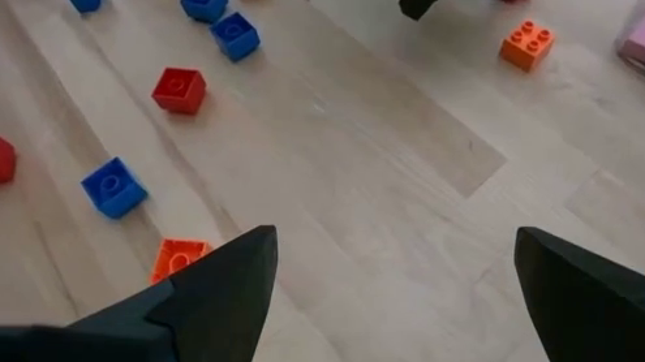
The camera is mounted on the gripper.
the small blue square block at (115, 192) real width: 3.3 cm
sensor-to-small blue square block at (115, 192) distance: 31.3 cm
